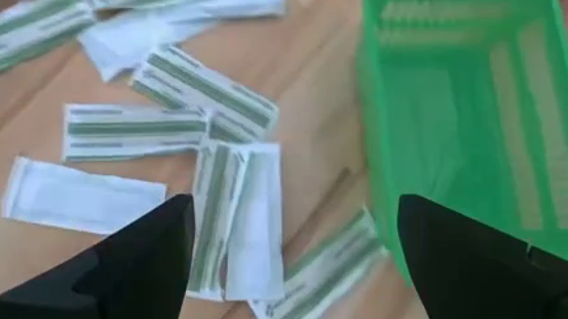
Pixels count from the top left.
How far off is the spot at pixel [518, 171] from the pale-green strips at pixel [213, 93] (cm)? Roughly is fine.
19 cm or so.
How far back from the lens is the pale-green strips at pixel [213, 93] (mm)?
It's about 255 mm away.
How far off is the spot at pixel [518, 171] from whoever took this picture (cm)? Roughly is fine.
About 26 cm.
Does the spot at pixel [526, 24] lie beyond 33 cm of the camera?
nope
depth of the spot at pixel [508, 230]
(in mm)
265 mm, roughly.
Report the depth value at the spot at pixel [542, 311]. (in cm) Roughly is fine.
6 cm, roughly.
